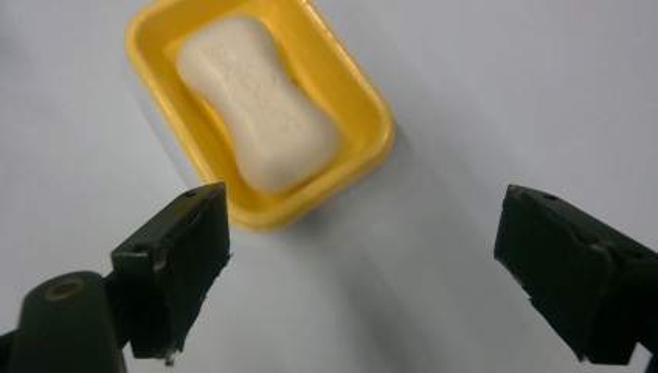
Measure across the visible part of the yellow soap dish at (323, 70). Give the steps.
Actual size: about 9.1 cm
Edge pixels: (178, 141), (334, 37)
Size in the image = sqrt((334 - 178)^2 + (141 - 37)^2) = 187 px
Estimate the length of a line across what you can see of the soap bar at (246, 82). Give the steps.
Actual size: about 8.7 cm
Edge pixels: (210, 24), (306, 177)
Size in the image = sqrt((306 - 210)^2 + (177 - 24)^2) = 181 px
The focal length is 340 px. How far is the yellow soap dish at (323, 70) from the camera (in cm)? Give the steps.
Depth = focal length * actual size / size in the image = 340 * 9.1 / 187 = 16.5 cm
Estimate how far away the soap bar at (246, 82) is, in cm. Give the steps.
Depth = focal length * actual size / size in the image = 340 * 8.7 / 181 = 16.3 cm
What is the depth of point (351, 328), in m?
0.18
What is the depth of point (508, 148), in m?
0.20
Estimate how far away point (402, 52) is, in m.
0.21
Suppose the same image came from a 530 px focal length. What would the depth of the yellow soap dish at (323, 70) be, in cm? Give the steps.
Depth = focal length * actual size / size in the image = 530 * 9.1 / 187 = 25.8 cm
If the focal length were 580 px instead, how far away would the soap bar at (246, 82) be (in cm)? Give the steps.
Depth = focal length * actual size / size in the image = 580 * 8.7 / 181 = 27.9 cm
